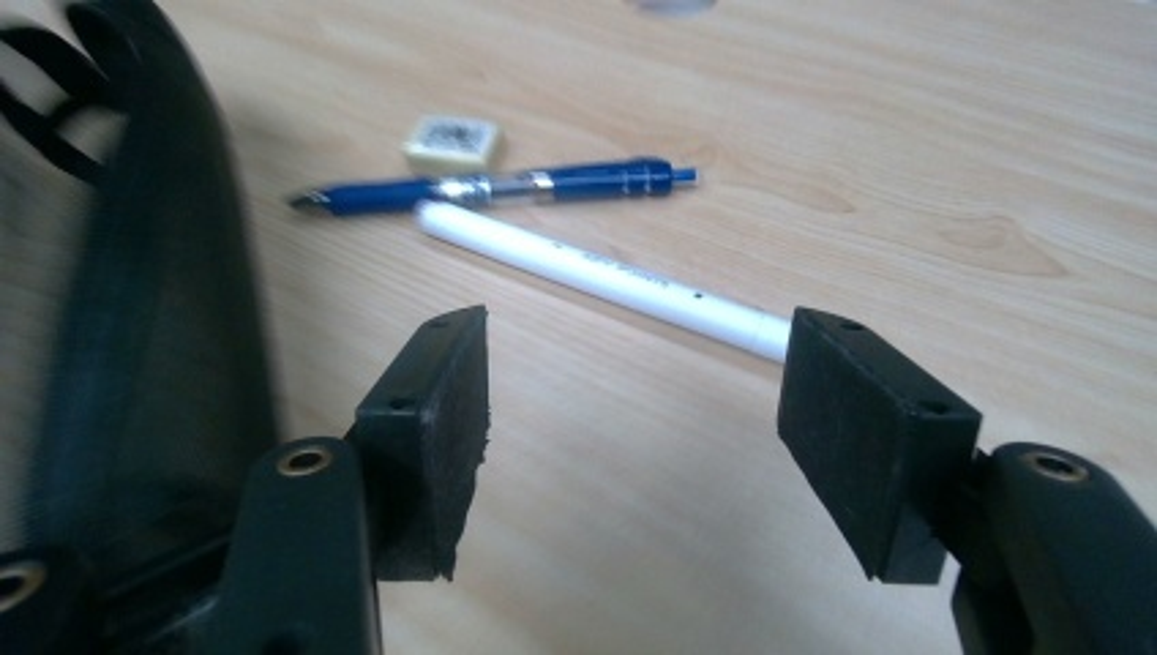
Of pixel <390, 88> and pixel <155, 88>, pixel <155, 88> is higher.
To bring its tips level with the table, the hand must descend 6.1 cm.
